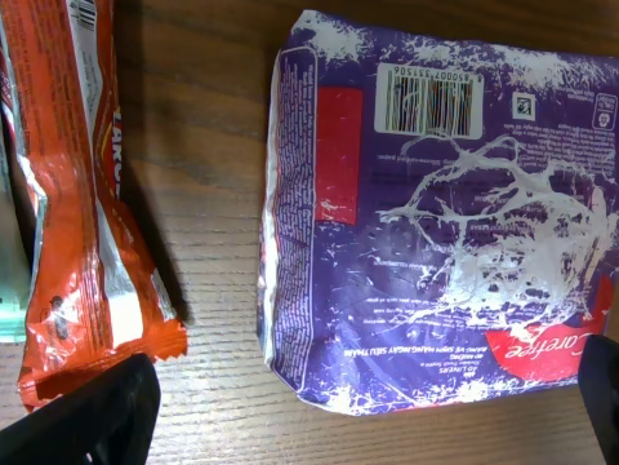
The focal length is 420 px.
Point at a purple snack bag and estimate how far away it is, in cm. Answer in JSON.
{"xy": [454, 146], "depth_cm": 12.0}
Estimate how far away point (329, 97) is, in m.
0.115
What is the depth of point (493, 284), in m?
0.128
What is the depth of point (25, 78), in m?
0.107
